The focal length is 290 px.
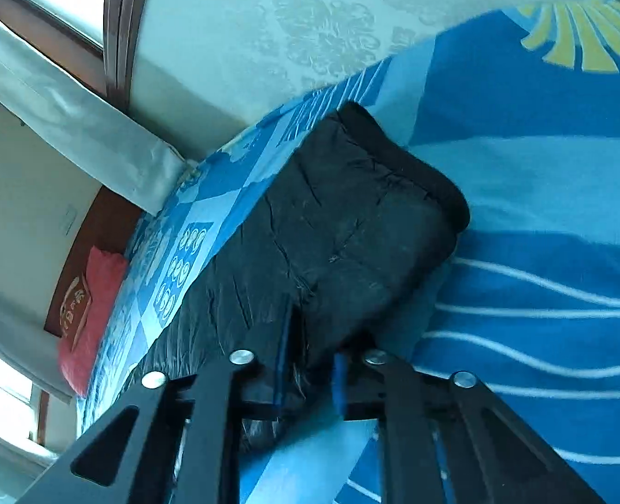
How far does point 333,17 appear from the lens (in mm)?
186

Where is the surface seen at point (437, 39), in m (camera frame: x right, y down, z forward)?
(0.098, -0.160, 0.157)

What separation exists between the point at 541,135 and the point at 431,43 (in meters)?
0.135

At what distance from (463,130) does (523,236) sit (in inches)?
2.59

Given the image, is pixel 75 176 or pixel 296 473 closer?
pixel 296 473

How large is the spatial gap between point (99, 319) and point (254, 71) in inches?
52.20

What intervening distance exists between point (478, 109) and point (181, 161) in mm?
460

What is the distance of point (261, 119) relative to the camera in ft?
1.231

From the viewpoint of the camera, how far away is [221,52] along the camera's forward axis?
10.95 inches

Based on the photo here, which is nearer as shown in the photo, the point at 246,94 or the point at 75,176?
the point at 246,94

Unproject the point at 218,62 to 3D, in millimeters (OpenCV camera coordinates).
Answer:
(-120, -244, 297)

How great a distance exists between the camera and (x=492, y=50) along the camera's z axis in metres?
0.115

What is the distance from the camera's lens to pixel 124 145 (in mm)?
407

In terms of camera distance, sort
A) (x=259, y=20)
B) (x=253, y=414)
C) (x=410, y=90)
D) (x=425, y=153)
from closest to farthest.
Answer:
(x=253, y=414)
(x=425, y=153)
(x=410, y=90)
(x=259, y=20)

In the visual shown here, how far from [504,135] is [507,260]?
60mm

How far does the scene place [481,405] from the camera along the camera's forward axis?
0.054 metres

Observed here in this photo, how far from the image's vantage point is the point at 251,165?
0.330 meters

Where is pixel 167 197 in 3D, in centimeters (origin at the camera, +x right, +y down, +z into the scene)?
(-28.1, -10.4, 50.5)

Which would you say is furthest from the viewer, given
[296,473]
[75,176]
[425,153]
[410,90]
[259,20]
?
[75,176]

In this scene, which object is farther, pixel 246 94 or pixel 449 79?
pixel 246 94

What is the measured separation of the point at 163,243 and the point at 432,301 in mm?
607

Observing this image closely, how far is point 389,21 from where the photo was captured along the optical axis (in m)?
0.168

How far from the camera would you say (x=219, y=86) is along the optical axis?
344 mm
